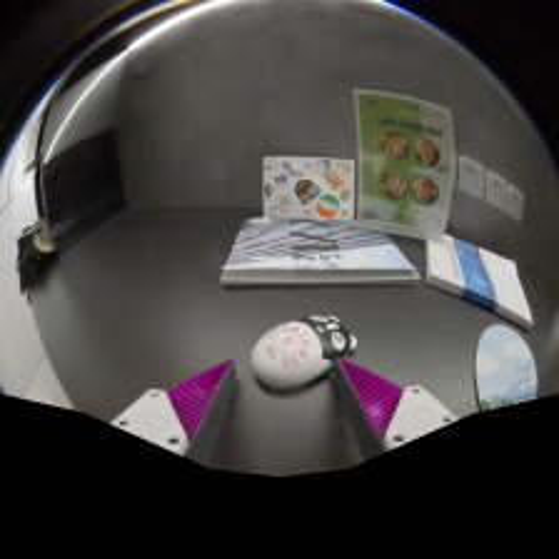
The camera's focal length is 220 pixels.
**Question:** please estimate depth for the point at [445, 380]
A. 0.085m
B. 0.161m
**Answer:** B

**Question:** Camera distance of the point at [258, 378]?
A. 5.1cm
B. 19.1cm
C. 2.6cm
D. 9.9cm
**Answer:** B

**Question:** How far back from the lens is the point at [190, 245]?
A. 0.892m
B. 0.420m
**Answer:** B

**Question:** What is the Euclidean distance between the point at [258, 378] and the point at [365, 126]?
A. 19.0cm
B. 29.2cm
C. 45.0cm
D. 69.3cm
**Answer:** C

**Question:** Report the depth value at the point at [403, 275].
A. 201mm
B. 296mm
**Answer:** B

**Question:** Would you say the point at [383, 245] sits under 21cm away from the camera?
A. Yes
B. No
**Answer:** B

